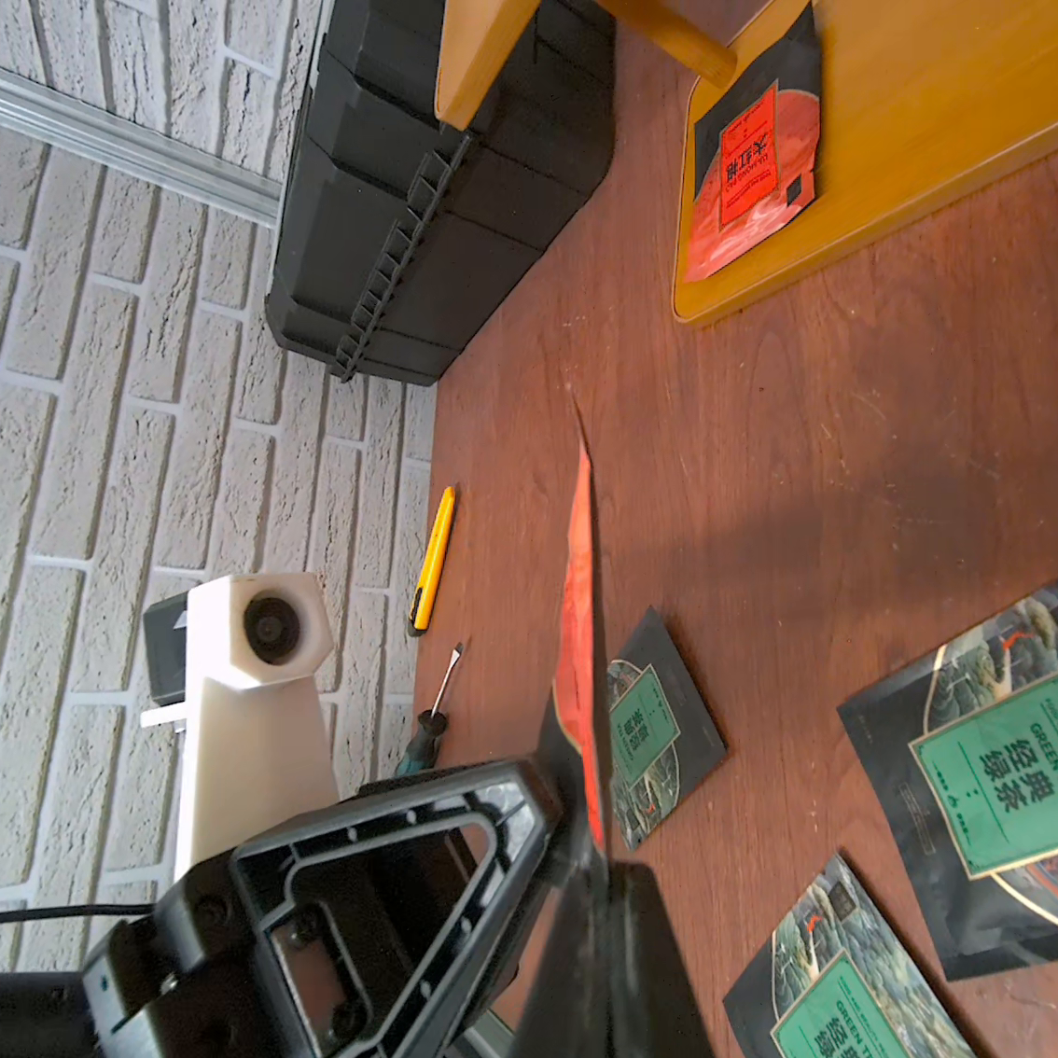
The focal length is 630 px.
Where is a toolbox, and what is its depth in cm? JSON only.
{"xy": [422, 212], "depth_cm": 46.0}
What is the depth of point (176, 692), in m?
0.18
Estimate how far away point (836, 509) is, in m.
0.24
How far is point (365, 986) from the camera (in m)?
0.14
